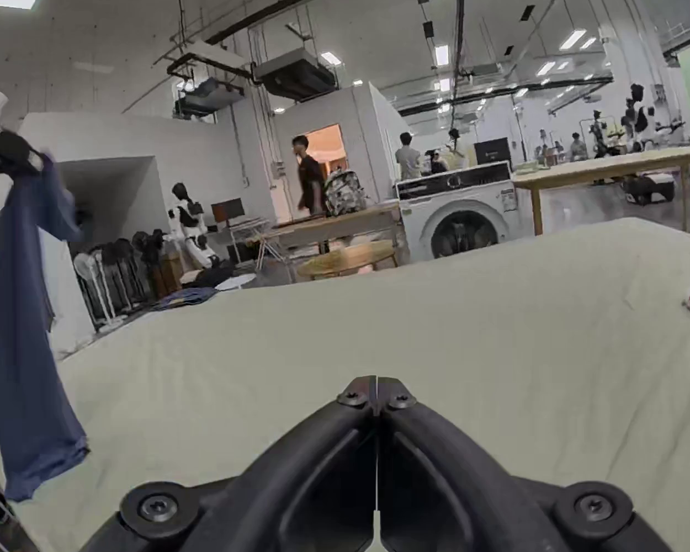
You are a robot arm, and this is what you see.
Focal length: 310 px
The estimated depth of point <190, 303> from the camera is 1.23 metres.
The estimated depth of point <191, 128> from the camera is 5.30 metres.
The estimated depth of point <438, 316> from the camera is 0.65 metres.
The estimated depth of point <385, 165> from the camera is 6.20 metres.
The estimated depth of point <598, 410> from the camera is 0.27 metres.
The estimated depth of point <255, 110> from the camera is 5.93 metres.
